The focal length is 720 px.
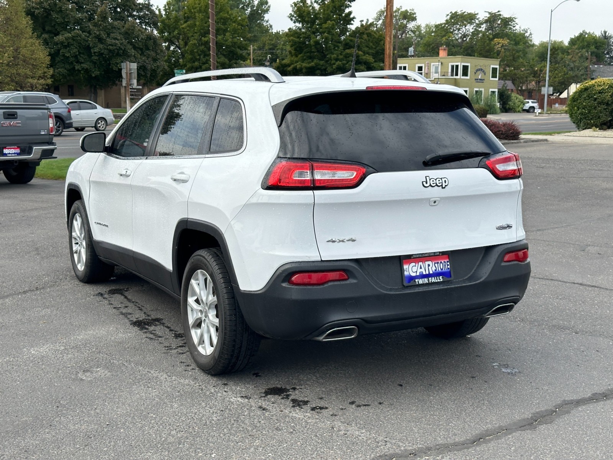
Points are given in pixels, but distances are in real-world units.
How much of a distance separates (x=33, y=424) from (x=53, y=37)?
2477 inches

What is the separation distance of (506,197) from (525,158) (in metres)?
17.4

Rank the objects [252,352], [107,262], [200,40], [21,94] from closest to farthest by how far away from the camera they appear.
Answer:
[252,352], [107,262], [21,94], [200,40]

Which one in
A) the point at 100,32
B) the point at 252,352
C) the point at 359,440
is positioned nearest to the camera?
the point at 359,440

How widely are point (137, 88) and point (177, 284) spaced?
29586 mm

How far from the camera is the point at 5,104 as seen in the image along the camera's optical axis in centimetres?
1394

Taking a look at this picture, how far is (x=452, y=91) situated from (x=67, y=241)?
616 centimetres

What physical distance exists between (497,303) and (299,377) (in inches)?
50.8

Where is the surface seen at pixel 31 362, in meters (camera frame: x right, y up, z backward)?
(-1.81, -0.87, -4.75)

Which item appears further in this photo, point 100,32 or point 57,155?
point 100,32

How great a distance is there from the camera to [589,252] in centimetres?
845

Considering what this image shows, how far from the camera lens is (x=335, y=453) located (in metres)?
3.47

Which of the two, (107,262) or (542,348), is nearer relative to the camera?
(542,348)

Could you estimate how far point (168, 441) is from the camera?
142 inches

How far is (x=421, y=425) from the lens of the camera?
3795 mm

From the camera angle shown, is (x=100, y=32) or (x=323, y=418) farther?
(x=100, y=32)

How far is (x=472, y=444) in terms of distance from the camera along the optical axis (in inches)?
141

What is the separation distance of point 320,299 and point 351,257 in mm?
285

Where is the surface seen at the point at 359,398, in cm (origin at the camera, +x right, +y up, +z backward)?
(31, -97, -417)

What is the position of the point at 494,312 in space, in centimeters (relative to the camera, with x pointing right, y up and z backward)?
(114, -50, -439)

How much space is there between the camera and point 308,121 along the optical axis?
157 inches

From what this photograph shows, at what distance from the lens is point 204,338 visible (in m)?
4.56

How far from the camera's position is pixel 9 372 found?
15.0 ft
